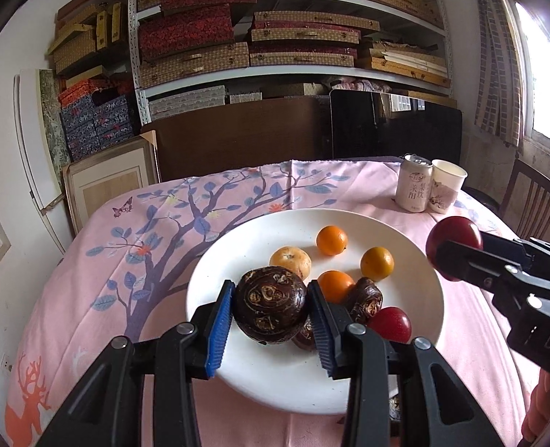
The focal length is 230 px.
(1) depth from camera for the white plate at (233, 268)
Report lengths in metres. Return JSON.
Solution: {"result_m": 0.252}
